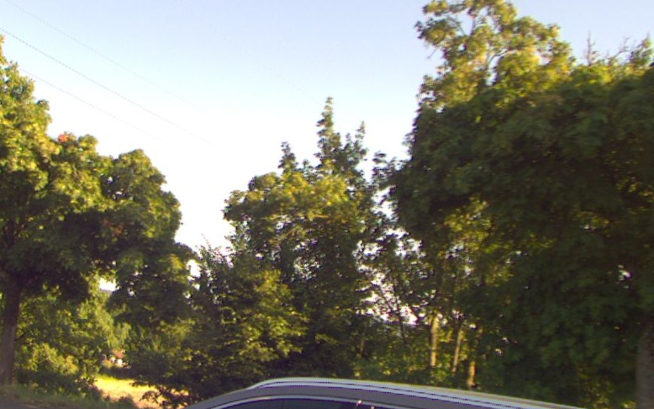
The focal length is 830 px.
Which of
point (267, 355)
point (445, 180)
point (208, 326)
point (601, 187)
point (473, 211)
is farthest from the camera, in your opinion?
point (208, 326)

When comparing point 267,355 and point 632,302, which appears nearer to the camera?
point 632,302

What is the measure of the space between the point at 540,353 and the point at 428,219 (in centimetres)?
216

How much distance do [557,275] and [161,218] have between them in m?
6.21

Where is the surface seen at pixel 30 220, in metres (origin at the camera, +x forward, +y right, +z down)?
(14.49, -5.32, 0.18)

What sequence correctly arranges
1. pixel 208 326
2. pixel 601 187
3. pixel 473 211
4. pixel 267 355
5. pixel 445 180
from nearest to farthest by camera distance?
pixel 601 187 < pixel 445 180 < pixel 473 211 < pixel 267 355 < pixel 208 326

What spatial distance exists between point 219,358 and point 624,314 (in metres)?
10.4

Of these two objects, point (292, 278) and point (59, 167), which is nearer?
point (59, 167)

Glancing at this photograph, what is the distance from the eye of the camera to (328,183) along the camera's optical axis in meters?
13.2

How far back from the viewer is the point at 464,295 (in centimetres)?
1171

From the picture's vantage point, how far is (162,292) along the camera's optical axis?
44.7 feet

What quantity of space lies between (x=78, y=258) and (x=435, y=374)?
5.99 meters

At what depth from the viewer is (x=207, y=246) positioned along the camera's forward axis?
1987cm

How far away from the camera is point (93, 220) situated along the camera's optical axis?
13810 mm

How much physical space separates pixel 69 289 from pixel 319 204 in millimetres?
5249

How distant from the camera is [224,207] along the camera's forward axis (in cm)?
1334

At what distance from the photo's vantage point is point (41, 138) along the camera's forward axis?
486 inches

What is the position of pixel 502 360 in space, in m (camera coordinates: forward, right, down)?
(11.17, 2.20, 1.93)

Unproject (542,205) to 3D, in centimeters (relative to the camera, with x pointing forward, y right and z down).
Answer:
(1002, 231, 6)

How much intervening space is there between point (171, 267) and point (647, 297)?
6445 mm

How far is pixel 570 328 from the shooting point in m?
10.5

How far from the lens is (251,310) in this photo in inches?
696

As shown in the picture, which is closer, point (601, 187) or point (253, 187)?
point (601, 187)
